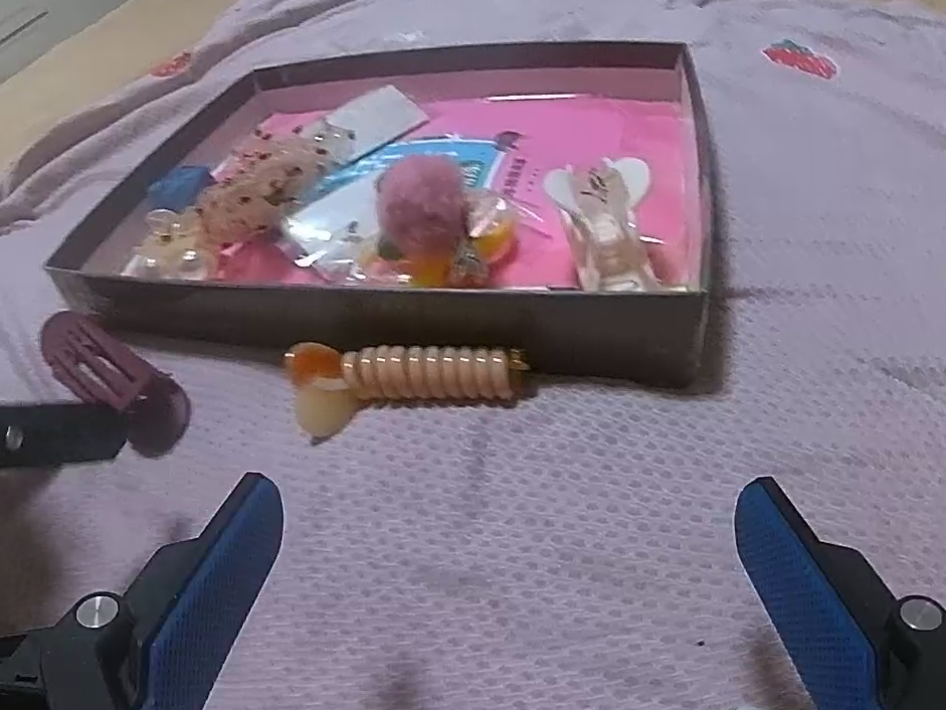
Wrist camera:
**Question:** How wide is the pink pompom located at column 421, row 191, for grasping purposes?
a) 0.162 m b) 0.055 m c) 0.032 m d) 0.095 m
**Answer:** c

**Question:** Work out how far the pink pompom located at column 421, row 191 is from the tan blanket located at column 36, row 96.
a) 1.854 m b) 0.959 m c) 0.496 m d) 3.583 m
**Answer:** b

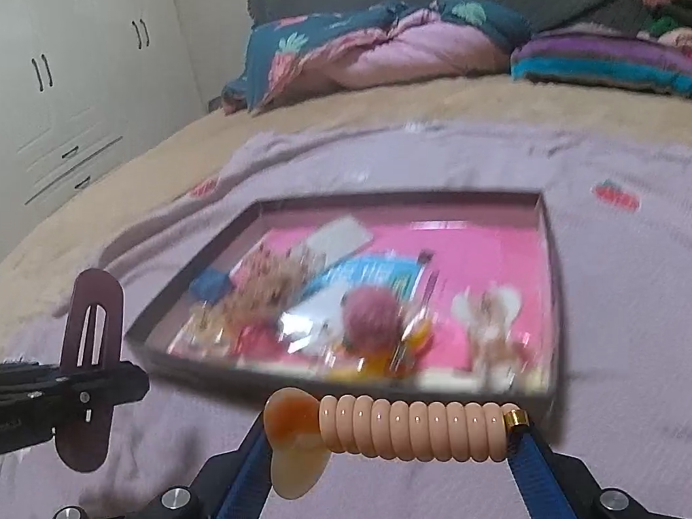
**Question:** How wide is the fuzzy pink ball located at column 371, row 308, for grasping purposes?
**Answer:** 0.032 m

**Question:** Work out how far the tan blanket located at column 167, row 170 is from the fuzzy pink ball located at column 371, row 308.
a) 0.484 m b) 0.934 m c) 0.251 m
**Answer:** b

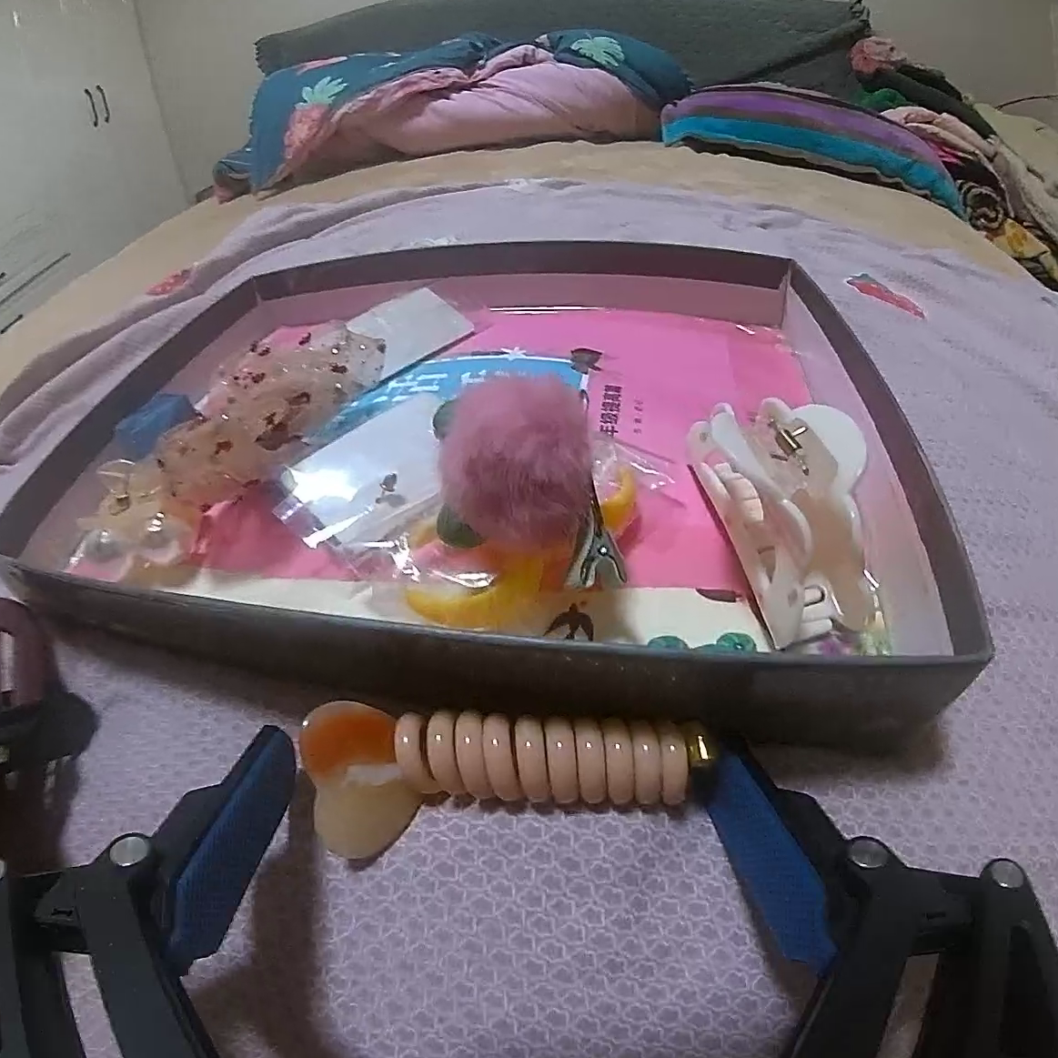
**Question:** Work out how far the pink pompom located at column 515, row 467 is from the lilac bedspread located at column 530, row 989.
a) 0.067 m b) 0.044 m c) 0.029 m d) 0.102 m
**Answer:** d

